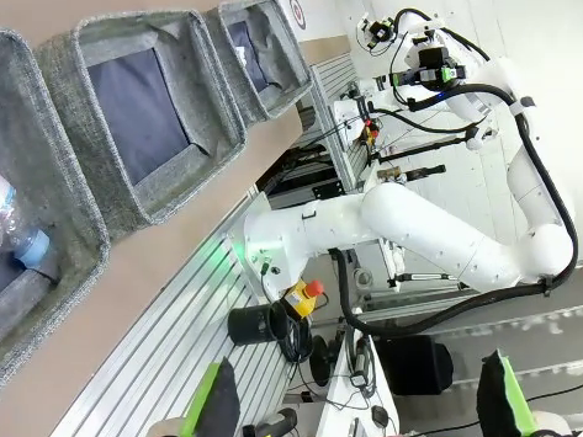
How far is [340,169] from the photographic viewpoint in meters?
2.02

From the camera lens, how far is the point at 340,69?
242.4 centimetres

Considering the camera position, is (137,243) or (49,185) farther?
(137,243)

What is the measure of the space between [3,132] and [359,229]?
0.71m

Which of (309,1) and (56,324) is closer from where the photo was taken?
(56,324)

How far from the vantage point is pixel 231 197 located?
729 mm

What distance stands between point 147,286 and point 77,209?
0.18 m

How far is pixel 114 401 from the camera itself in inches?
22.54

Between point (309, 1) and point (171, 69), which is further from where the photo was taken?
point (309, 1)

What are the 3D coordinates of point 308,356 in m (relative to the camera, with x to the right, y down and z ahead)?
(0.045, 0.380, 1.194)

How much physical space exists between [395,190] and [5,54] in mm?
719

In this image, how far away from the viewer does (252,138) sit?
2.762 feet

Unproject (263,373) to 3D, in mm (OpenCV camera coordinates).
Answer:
(-68, 347, 962)

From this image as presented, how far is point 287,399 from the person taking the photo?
1102mm

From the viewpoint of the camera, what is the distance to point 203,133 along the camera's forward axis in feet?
2.14

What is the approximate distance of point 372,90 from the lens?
243.5 centimetres

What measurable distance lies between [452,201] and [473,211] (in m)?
0.20

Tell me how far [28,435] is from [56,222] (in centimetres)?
19.1

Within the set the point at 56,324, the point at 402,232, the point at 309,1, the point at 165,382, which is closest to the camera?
the point at 56,324

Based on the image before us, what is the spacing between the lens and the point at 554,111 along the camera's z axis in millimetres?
3078

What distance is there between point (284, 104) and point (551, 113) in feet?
10.35

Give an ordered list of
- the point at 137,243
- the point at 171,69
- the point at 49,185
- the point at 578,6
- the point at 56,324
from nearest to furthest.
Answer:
the point at 56,324, the point at 49,185, the point at 137,243, the point at 171,69, the point at 578,6

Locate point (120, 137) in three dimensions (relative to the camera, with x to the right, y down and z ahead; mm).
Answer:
(-205, -99, 505)
